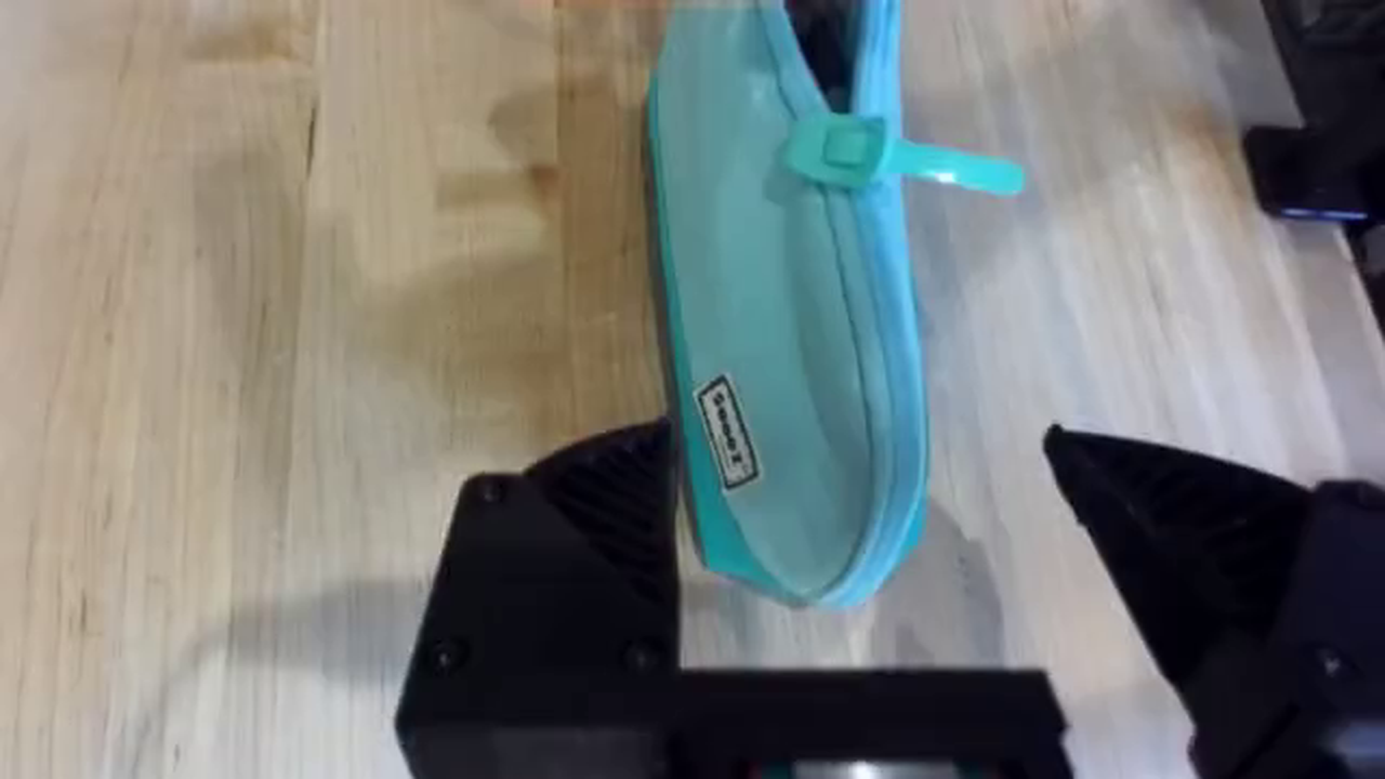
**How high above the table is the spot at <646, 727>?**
Roughly 188 mm

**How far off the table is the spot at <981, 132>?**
Roughly 0 mm

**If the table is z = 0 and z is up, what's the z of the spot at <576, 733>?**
Roughly 185 mm

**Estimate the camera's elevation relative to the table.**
Roughly 272 mm

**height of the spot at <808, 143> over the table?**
Roughly 103 mm

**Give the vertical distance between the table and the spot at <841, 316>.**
Roughly 94 mm

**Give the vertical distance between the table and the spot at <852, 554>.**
Roughly 74 mm

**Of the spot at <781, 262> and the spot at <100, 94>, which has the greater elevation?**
The spot at <781, 262>

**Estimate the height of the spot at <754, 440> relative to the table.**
Roughly 54 mm

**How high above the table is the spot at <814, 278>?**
Roughly 90 mm

